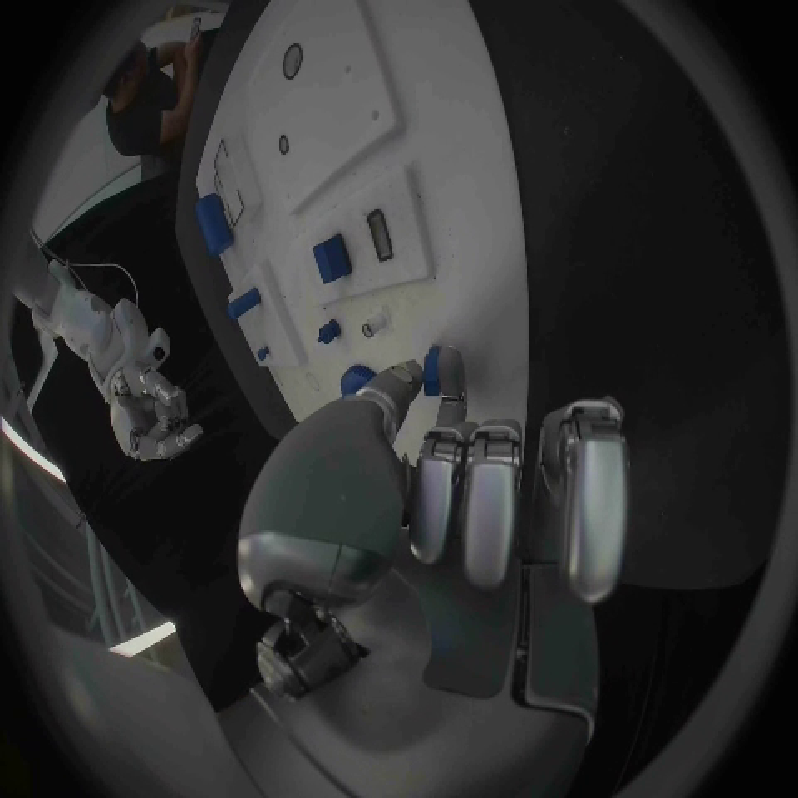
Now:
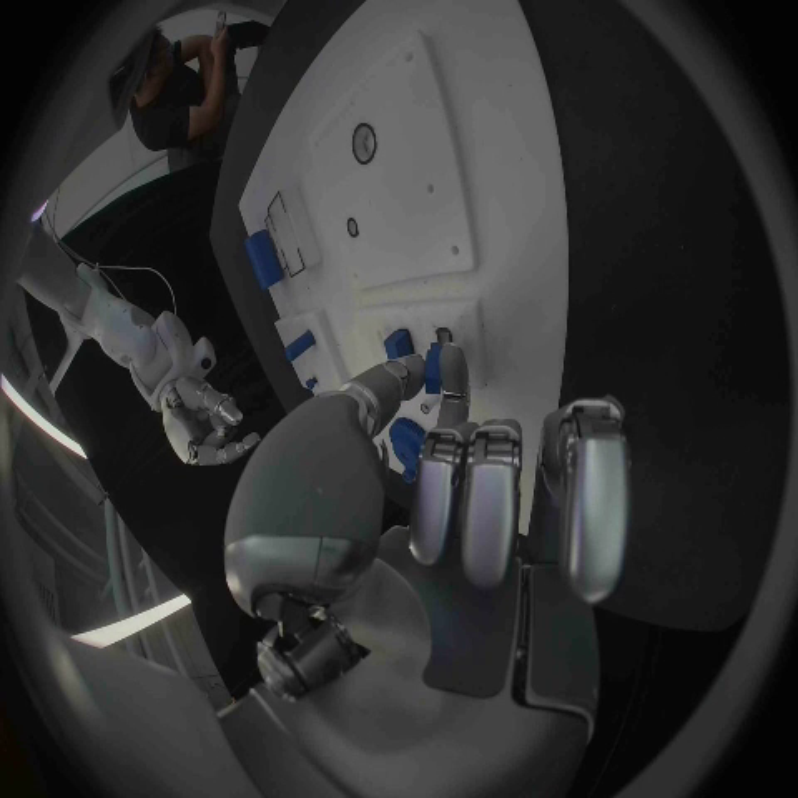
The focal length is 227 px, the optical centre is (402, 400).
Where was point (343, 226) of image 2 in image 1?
[275, 147]
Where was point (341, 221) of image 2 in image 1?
[274, 143]
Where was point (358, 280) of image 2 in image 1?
[291, 200]
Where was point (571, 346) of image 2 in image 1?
[526, 190]
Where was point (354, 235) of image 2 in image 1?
[285, 151]
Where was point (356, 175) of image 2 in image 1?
[286, 94]
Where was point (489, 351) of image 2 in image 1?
[430, 226]
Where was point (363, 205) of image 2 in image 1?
[292, 118]
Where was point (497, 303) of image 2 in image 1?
[430, 162]
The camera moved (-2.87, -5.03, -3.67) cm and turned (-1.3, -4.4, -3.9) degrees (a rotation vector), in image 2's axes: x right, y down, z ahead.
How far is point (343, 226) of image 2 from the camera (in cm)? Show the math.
Same point in image 1: (275, 147)
Lens distortion: too large to triangulate
Depth by eye ≈ 15.2 cm
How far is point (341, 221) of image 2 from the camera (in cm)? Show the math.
Same point in image 1: (274, 143)
Lens distortion: too large to triangulate
Depth by eye ≈ 15.1 cm
